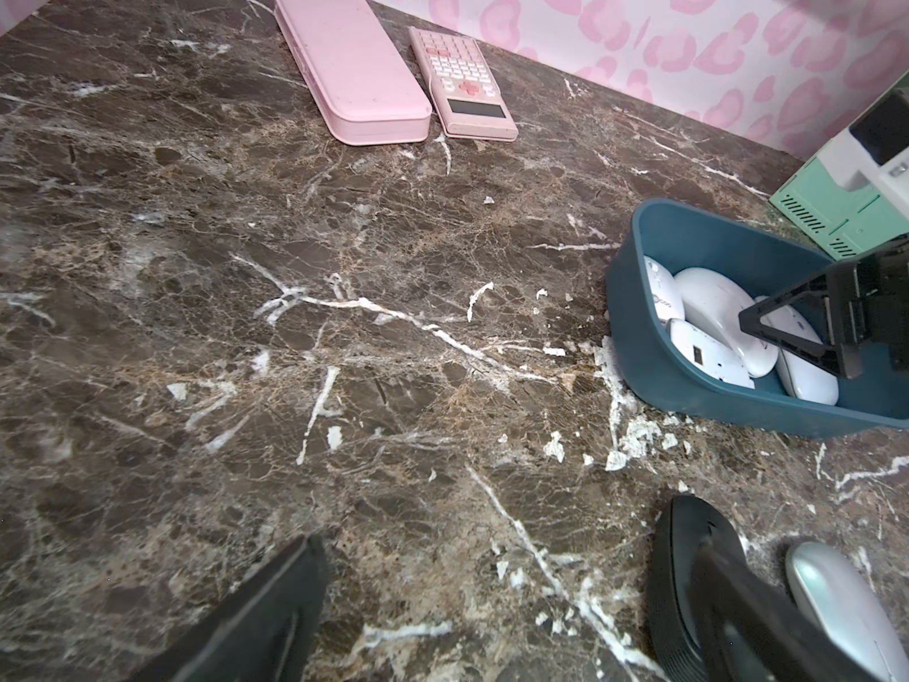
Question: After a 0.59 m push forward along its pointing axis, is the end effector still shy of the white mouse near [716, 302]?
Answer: No.

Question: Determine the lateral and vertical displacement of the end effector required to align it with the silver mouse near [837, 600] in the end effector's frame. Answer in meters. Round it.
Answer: right: 0.21, then down: 0.16

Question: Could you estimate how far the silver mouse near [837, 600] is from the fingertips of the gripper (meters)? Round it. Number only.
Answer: 0.27

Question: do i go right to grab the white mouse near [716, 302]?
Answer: Yes.

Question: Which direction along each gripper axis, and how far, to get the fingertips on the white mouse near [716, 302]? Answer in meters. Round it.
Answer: right: 0.18, then down: 0.03, then forward: 0.24

